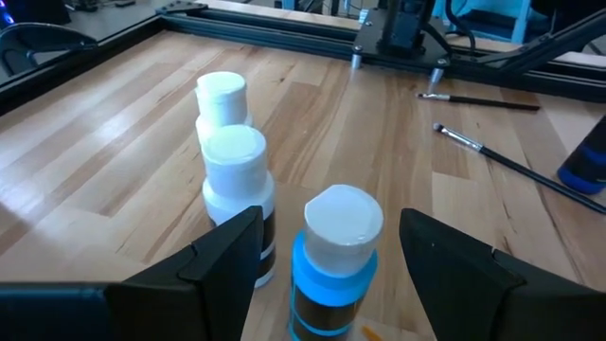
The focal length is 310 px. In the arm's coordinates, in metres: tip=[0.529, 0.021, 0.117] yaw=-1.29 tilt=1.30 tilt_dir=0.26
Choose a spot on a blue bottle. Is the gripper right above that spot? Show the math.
Blue bottle: pixel (333, 260)
Spot straight below the gripper: (333, 226)
Gap right in the image ≈ 0.000 m
Gap up in the image ≈ -0.012 m
Image right, in the arm's axes = (cos(yaw), sin(yaw)) = (cos(-1.29), sin(-1.29)) = (0.277, -0.961)
Image up, in the arm's axes = (-sin(yaw), cos(yaw)) = (0.961, 0.277)
Move = gap right · image right + gap up · image up = 0.000 · (0.277, -0.961) + (-0.012) · (0.961, 0.277) = (-0.012, -0.003) m
Target = tip + move = (0.529, 0.021) + (-0.012, -0.003) = (0.517, 0.018) m
Length of the move = √((-0.012)² + (-0.003)²) = 0.012 m
Lined up (within 0.02 m)? 0.012 < 0.02, so yes
